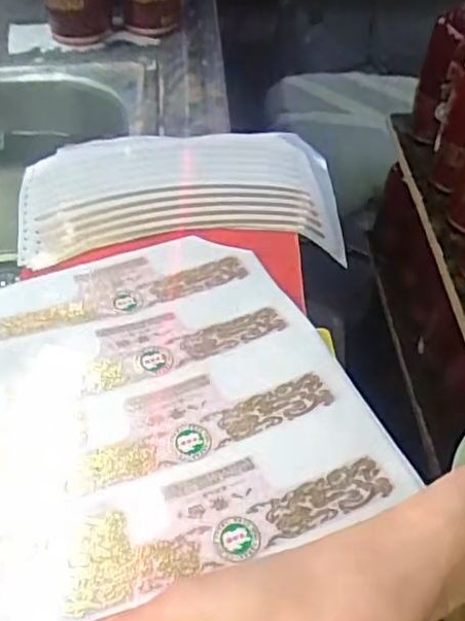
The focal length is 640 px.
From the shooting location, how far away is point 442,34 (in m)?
0.922

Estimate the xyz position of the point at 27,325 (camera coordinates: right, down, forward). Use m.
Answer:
(-0.145, 0.011, 0.447)

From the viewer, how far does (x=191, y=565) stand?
322 millimetres

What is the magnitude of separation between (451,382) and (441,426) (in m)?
0.066

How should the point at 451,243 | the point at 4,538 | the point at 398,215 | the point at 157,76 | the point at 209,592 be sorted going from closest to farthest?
the point at 209,592 < the point at 4,538 < the point at 157,76 < the point at 451,243 < the point at 398,215

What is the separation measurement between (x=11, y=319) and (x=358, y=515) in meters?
0.272

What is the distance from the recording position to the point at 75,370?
0.417m

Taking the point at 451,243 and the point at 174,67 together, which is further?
the point at 451,243

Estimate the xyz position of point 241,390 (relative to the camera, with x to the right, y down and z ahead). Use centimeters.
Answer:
(0.5, 5.1, 40.2)

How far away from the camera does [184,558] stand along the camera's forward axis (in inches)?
12.76

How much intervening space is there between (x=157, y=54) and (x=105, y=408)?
0.514 m

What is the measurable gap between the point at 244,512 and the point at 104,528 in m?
0.078

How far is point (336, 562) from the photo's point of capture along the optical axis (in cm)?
20.6

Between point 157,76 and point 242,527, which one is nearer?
point 242,527

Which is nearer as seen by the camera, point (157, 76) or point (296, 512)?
point (296, 512)

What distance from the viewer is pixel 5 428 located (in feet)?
1.259

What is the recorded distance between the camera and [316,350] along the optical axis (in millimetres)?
425

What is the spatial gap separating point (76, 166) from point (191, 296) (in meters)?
0.200

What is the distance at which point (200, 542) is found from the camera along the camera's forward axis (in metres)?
0.331

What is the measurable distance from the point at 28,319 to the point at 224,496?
20.0 cm

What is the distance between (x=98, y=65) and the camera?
761mm

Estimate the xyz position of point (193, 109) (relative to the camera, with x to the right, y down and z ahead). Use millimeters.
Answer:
(-40, -204, 684)

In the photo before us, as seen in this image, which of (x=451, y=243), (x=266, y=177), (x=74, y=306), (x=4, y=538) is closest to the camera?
(x=4, y=538)
